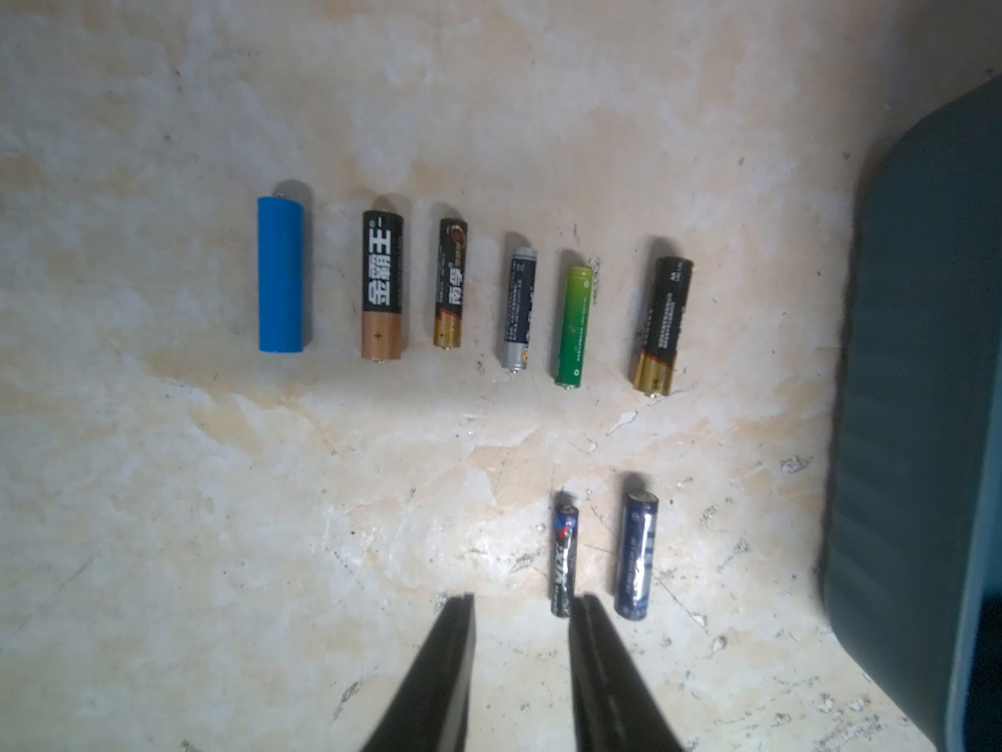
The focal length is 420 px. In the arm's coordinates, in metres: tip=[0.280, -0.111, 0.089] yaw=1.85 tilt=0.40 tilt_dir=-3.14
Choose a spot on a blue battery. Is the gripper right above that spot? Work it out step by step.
Blue battery: pixel (278, 212)
Spot straight below the gripper: (512, 492)
Gap right in the picture ≈ -0.078 m
Gap up in the picture ≈ 0.098 m
Picture right, in the arm's axes = (cos(yaw), sin(yaw)) = (cos(1.85), sin(1.85)) = (-0.276, 0.961)
Picture up, in the arm's axes = (-sin(yaw), cos(yaw)) = (-0.961, -0.276)
Move = gap right × picture right + gap up × picture up = -0.078 × (-0.276, 0.961) + 0.098 × (-0.961, -0.276) = (-0.073, -0.102) m
Target = tip + move = (0.280, -0.111) + (-0.073, -0.102) = (0.207, -0.213) m
Distance to move = √((-0.073)² + (-0.102)²) = 0.125 m
Lined up (within 0.02 m)? 0.125 ≥ 0.02, so no
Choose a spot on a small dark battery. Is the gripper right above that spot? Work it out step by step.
Small dark battery: pixel (567, 512)
Spot straight below the gripper: (512, 492)
Gap right in the picture ≈ 0.021 m
Gap up in the picture ≈ -0.007 m
Picture right, in the arm's axes = (cos(yaw), sin(yaw)) = (cos(1.85), sin(1.85)) = (-0.276, 0.961)
Picture up, in the arm's axes = (-sin(yaw), cos(yaw)) = (-0.961, -0.276)
Move = gap right × picture right + gap up × picture up = 0.021 × (-0.276, 0.961) + (-0.007) × (-0.961, -0.276) = (0.001, 0.022) m
Target = tip + move = (0.280, -0.111) + (0.001, 0.022) = (0.281, -0.089) m
Distance to move = √(0.001² + 0.022²) = 0.022 m
Lined up (within 0.02 m)? 0.022 ≥ 0.02, so no
